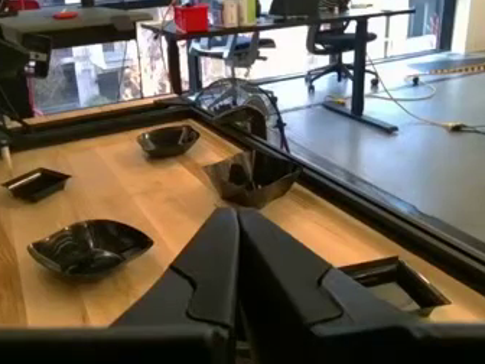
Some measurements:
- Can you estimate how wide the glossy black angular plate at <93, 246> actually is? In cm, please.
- ~8.1 cm
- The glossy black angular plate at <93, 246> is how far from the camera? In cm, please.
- ~42.1 cm
